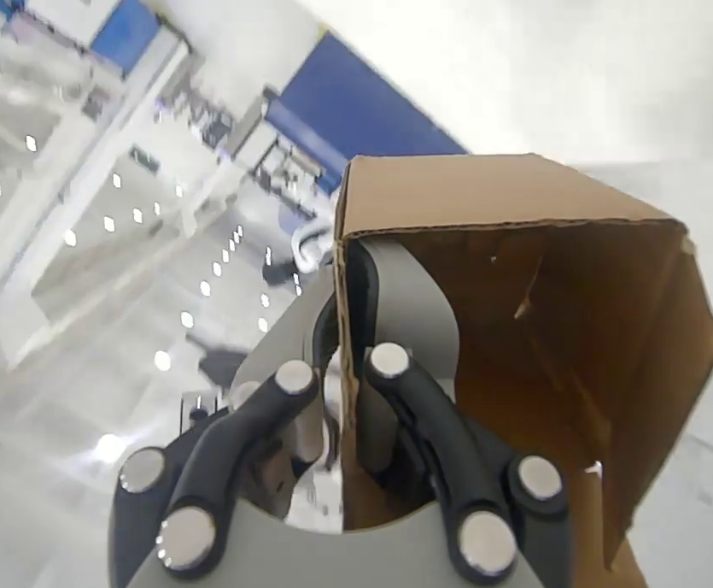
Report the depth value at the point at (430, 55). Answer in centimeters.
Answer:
~53.0 cm
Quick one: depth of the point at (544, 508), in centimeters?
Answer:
~6.7 cm
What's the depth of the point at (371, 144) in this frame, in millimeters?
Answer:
~994 mm
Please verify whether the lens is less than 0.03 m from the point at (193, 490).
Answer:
no
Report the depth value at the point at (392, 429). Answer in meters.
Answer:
~0.089 m
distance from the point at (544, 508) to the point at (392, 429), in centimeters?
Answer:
~3.1 cm
